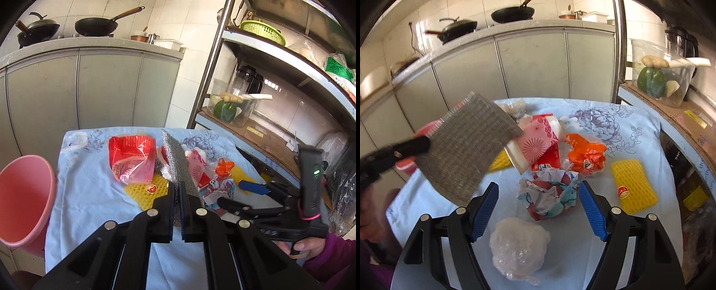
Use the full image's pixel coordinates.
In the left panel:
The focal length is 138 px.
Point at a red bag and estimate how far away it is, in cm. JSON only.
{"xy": [131, 160], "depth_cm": 21.1}
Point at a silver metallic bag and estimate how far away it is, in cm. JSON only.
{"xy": [178, 160], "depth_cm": 15.4}
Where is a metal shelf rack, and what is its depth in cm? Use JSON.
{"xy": [257, 138], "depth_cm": 50.3}
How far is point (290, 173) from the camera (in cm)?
38.8
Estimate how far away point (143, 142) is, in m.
0.22
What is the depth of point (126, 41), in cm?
51.7
